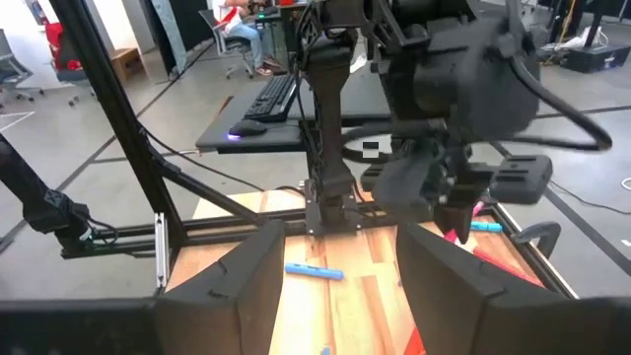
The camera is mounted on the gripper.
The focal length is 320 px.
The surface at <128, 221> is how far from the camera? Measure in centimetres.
about 219 centimetres
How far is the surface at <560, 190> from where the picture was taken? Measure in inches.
about 80 inches
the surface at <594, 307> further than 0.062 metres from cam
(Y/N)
N
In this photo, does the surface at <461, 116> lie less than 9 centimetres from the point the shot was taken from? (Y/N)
N
